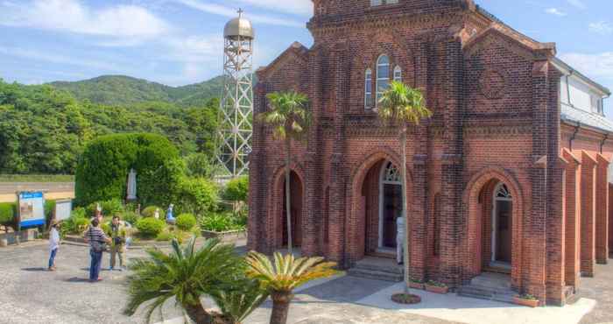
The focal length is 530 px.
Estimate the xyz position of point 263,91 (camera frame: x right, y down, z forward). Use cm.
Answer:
(-168, -273, 2062)

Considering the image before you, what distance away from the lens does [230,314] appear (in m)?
9.14

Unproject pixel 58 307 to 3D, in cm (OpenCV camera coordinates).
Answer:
(-634, 372, 1359)

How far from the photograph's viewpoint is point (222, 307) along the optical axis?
9.07 meters

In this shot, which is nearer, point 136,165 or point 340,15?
point 340,15

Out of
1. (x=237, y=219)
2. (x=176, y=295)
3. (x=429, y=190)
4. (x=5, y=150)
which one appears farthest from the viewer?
(x=5, y=150)

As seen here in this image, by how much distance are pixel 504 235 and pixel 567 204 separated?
7.65ft

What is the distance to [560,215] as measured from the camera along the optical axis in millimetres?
14453

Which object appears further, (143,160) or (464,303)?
(143,160)

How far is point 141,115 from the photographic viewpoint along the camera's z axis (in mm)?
75312

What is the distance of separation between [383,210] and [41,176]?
4646 centimetres

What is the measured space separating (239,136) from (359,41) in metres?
28.6

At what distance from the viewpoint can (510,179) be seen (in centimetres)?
1523

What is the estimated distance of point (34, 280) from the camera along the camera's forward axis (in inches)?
645

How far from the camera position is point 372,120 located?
58.2 feet

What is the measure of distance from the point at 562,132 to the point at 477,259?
455 cm

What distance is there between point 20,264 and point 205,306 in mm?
8782

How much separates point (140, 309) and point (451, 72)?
10990 millimetres

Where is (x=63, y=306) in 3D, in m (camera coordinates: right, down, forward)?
(-6.25, 3.73, 13.68)

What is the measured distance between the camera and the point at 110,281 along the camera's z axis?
1634 centimetres

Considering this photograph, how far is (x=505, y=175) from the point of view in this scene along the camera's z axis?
15.3 metres

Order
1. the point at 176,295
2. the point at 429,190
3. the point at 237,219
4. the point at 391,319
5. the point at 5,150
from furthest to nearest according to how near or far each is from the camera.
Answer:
the point at 5,150 > the point at 237,219 > the point at 429,190 > the point at 391,319 > the point at 176,295

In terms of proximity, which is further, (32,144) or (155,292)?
(32,144)
